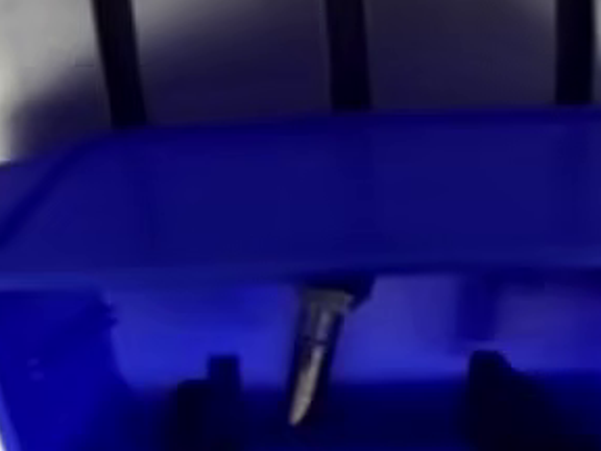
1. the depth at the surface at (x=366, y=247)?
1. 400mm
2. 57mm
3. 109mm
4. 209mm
3
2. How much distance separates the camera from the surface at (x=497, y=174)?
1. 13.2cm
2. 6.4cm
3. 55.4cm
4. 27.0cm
1
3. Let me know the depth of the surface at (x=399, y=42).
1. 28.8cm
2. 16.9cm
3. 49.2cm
2
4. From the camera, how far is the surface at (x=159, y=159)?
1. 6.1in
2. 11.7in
1
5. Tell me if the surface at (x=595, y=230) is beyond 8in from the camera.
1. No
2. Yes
1
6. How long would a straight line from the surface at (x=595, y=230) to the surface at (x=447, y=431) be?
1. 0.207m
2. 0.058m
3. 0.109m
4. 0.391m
3
